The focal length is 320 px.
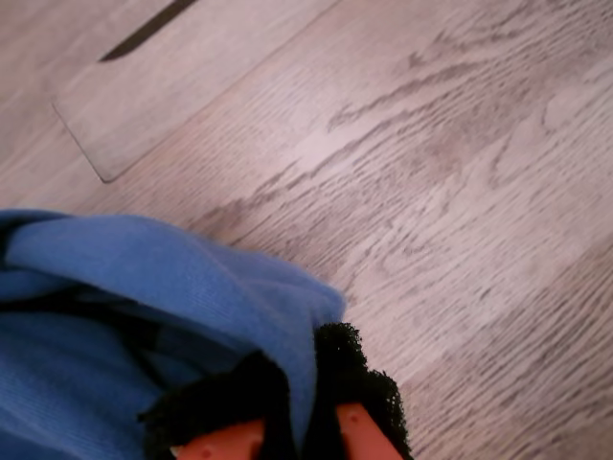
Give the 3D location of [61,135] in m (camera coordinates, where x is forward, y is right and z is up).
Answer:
(0.224, -0.150, 0.064)

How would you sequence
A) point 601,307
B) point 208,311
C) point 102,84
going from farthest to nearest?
1. point 102,84
2. point 601,307
3. point 208,311

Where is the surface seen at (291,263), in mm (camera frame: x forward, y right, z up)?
(188, 7, -20)

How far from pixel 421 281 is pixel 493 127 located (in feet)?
0.30

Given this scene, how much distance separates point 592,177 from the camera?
0.16 meters

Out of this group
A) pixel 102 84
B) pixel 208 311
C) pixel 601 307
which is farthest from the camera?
pixel 102 84

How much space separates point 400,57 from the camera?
0.618 feet

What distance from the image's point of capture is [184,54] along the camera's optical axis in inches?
8.34

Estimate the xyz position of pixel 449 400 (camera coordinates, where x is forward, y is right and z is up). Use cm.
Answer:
(16.6, 8.7, -8.7)

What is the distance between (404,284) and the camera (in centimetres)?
17.9

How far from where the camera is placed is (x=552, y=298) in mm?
162

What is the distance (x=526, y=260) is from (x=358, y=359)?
13.2cm

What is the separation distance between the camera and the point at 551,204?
166mm

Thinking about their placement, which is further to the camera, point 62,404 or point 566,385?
point 566,385

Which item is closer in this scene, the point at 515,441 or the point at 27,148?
the point at 515,441

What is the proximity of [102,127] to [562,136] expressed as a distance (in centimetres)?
27.2

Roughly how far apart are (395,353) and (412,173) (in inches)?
3.87

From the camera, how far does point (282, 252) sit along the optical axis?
0.19 meters

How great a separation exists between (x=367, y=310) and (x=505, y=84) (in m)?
0.14

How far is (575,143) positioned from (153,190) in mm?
239

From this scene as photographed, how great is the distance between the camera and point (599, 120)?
16.5 cm

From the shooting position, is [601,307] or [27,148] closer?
[601,307]

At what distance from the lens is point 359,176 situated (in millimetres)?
186
